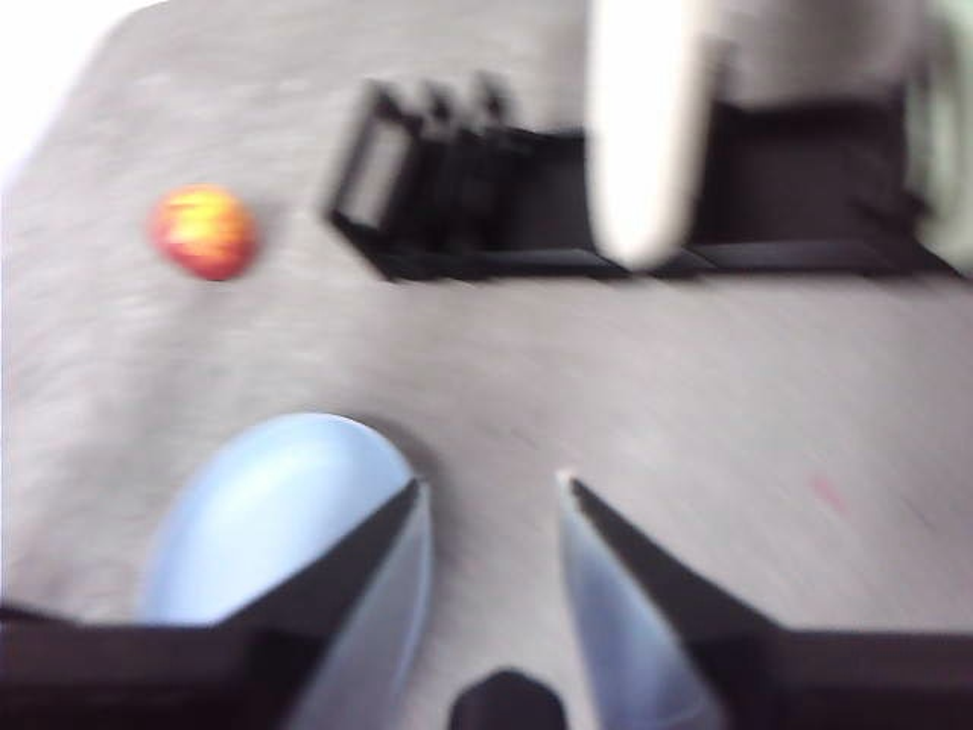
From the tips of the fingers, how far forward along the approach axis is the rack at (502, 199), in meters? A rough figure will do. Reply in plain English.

The fingertips would draw level with the rack at (502, 199) after a forward move of 0.37 m.

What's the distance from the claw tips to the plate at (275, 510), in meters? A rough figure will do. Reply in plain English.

The plate at (275, 510) lies roughly 0.36 m from the fingertips.

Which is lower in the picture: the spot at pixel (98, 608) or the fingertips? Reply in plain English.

In the picture, the spot at pixel (98, 608) appears lower than the fingertips.

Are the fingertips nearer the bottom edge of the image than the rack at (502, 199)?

Yes.

